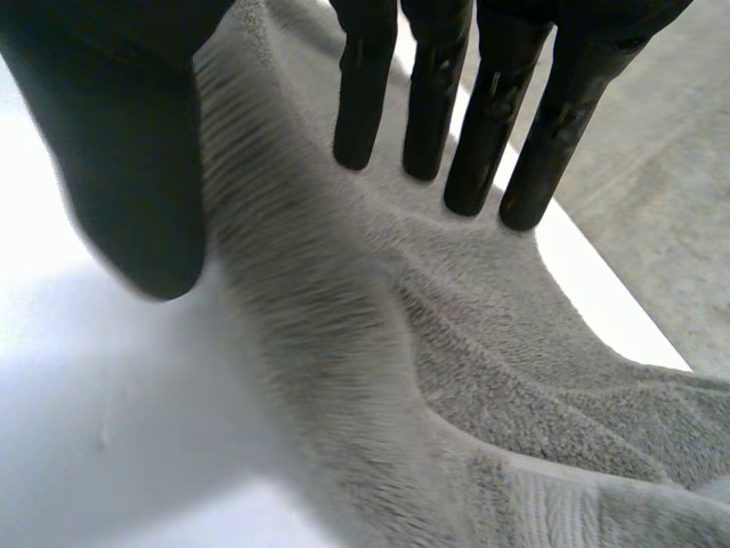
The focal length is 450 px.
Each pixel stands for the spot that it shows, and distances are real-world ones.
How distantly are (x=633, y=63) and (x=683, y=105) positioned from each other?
86 mm

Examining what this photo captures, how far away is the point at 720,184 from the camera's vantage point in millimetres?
517

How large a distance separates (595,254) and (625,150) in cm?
14.0

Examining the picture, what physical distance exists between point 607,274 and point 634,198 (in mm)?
110

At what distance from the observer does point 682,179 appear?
541mm

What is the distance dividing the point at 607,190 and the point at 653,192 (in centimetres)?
5.3

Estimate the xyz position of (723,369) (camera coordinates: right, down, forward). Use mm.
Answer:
(421, 115, 516)

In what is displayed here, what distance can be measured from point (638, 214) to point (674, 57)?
0.192 meters

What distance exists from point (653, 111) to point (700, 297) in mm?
238

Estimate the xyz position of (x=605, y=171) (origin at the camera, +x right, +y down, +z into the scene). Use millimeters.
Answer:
(328, -132, 600)

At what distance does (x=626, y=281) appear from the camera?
0.582 m

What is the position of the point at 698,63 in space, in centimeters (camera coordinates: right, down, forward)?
(40.2, -24.6, 53.0)

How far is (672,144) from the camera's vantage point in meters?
0.548

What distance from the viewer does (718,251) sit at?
1.701 ft

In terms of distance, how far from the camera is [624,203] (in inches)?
23.02

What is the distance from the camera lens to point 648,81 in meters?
0.565

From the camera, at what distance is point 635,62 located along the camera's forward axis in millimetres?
574

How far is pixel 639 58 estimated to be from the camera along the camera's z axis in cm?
57.1
